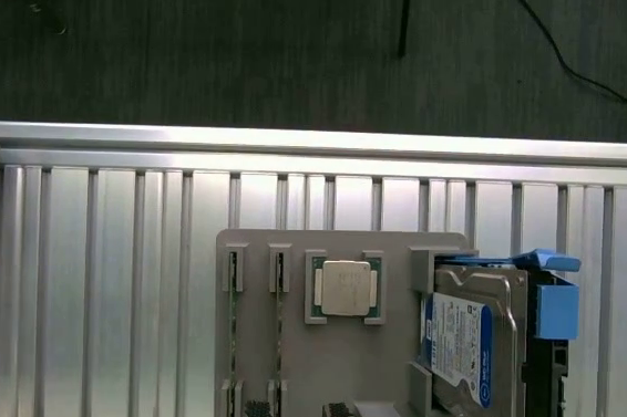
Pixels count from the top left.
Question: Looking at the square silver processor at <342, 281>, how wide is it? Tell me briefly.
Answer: 4.8 centimeters wide.

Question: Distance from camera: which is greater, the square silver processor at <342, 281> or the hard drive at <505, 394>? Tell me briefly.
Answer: Looks like the square silver processor.

